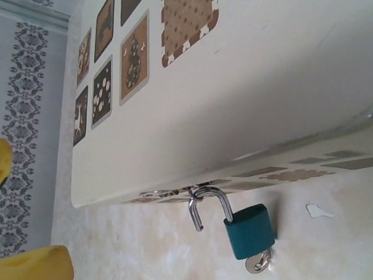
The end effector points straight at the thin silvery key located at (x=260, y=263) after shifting two centimetres right and eight centimetres down.
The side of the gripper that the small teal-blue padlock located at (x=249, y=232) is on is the right.
